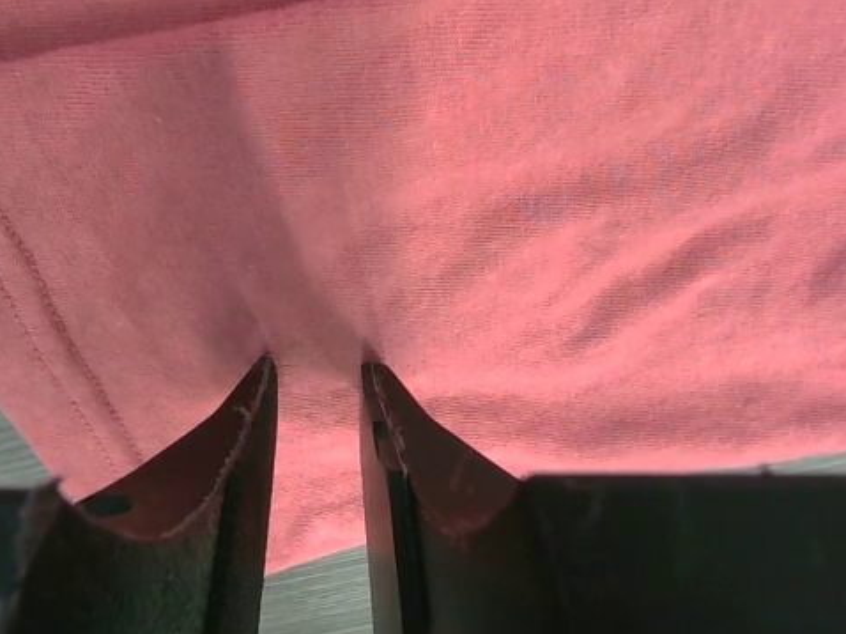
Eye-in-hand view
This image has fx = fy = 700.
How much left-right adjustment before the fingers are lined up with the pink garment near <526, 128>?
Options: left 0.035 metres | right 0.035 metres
right 0.035 metres
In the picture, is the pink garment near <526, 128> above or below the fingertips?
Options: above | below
above
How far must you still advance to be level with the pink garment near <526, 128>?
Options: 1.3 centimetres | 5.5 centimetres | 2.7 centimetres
1.3 centimetres
